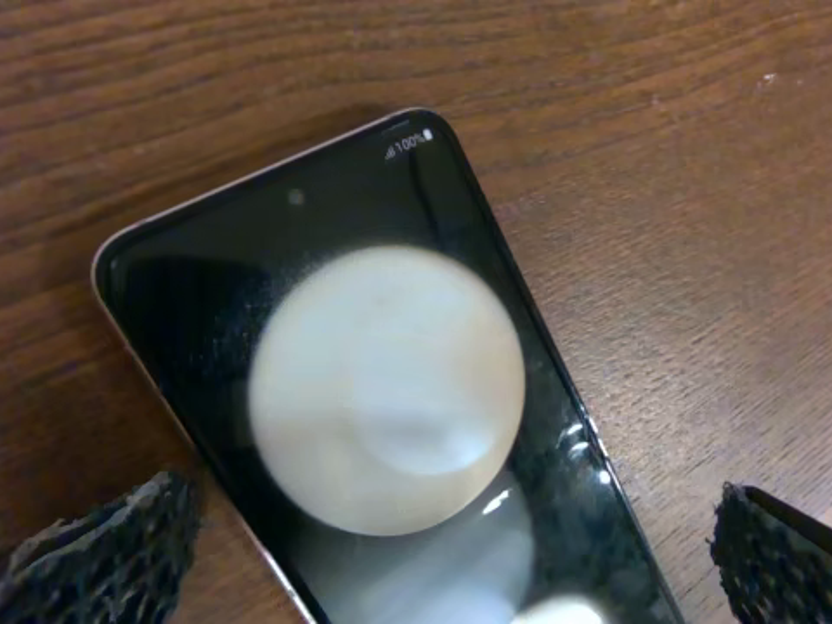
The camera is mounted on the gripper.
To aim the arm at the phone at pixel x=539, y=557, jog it 0.017 m to the right and 0.029 m down.
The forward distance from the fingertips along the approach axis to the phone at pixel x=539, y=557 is 0.016 m.
